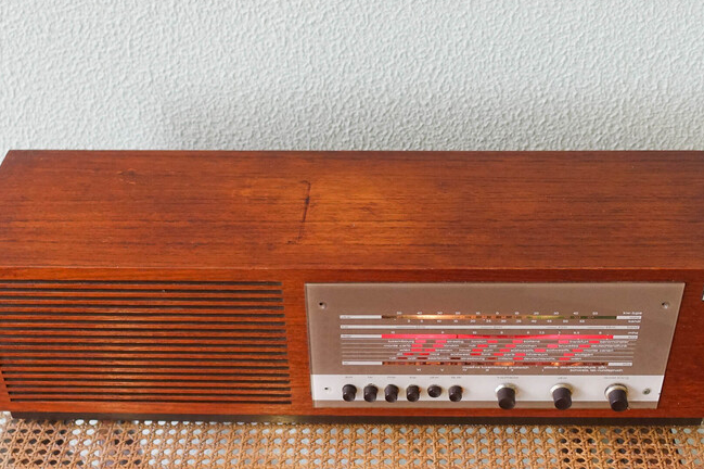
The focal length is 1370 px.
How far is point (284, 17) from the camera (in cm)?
110.8
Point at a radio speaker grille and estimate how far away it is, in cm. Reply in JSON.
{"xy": [138, 341], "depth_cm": 100.3}
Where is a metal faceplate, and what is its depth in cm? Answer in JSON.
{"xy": [488, 341], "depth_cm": 98.9}
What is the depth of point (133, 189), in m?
1.047
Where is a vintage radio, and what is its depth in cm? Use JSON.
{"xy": [355, 287], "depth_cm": 96.4}
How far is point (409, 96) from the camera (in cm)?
115.1
